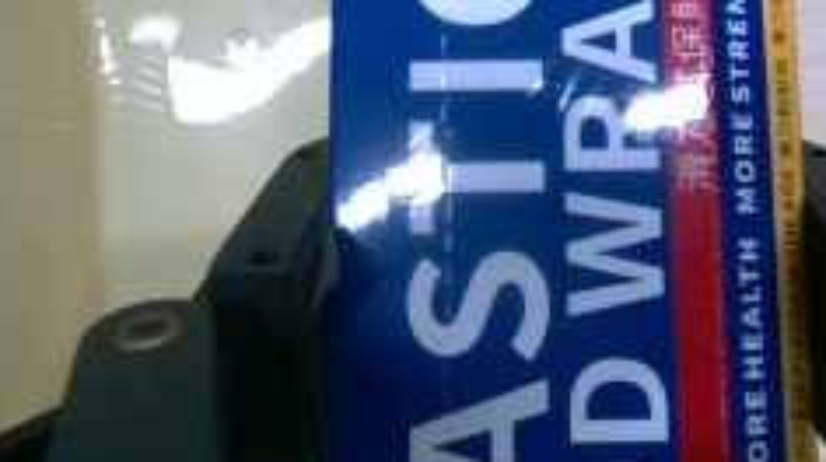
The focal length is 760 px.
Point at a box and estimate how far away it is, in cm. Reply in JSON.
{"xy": [572, 414], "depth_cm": 8.2}
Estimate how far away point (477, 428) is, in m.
0.081
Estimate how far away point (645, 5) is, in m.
0.089
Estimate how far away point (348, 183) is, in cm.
8.5
